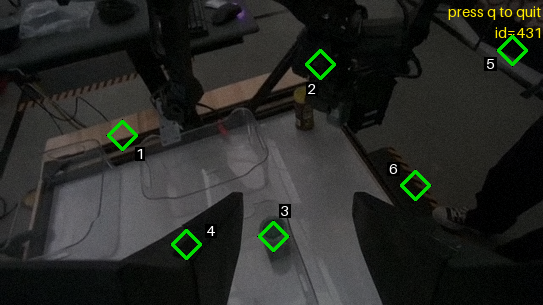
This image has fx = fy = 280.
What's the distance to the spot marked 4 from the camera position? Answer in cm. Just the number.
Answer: 6.5
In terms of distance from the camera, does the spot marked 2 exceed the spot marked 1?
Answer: no
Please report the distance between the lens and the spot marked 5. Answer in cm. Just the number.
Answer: 202.6
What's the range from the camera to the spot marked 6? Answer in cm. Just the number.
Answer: 149.8
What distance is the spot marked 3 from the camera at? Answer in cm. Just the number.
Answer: 44.0
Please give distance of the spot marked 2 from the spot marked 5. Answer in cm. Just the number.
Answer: 241.1
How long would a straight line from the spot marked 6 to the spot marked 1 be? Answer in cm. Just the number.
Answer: 142.3
